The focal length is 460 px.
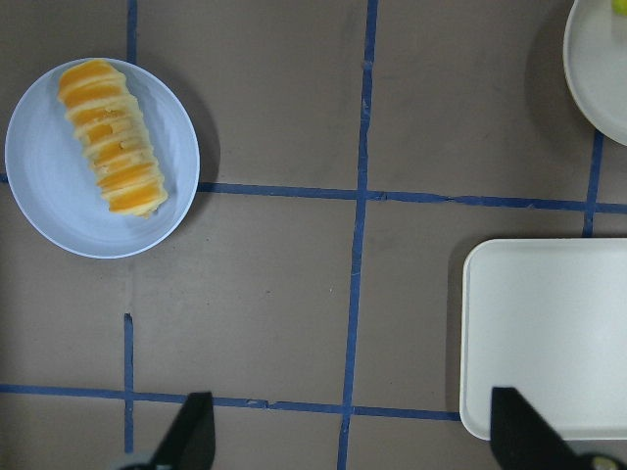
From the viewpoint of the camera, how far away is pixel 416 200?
47.9 cm

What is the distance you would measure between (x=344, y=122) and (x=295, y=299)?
19.5 centimetres

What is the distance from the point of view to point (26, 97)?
0.45m

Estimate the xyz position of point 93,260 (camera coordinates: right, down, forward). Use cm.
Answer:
(-24.4, 2.8, 50.0)

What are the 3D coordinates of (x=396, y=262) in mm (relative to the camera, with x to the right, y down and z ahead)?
(86, 30, 488)

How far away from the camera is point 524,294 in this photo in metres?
0.48

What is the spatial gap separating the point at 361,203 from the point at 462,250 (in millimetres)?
118

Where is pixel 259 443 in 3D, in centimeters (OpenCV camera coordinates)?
(-6.4, 23.7, 51.8)

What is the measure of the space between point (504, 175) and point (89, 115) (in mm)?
415

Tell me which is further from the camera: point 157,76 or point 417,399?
point 417,399

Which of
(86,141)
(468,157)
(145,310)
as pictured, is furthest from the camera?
(145,310)

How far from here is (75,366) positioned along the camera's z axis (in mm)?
514

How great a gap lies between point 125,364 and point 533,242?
0.46 meters

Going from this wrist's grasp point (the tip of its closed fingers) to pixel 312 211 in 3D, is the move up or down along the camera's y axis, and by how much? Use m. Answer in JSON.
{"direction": "up", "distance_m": 0.083}

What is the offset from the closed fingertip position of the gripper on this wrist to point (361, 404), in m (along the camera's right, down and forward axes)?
(0.039, 0.132, 0.349)

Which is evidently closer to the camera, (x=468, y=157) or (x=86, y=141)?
(x=86, y=141)

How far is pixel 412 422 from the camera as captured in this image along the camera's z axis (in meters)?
0.51

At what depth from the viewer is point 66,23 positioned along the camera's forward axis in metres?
0.47

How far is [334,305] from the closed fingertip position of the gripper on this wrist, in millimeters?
337

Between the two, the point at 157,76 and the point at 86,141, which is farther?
the point at 157,76

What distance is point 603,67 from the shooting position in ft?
1.48

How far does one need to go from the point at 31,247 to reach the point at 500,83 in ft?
1.74

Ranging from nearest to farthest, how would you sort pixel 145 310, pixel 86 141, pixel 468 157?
pixel 86 141 → pixel 468 157 → pixel 145 310

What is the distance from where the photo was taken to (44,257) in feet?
1.65

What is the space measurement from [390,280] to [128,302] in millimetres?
288

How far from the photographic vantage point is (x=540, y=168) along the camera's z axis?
0.47 meters

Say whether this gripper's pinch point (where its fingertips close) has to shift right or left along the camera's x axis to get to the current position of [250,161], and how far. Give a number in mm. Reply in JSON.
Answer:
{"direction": "left", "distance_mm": 81}
